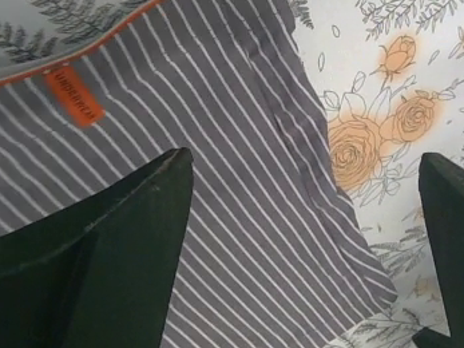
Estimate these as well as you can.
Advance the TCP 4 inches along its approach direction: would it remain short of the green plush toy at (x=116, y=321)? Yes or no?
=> Can't see any green plush toy.
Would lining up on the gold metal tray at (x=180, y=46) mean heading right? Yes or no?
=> Not found.
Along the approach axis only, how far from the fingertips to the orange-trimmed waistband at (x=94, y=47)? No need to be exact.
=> 2 inches.
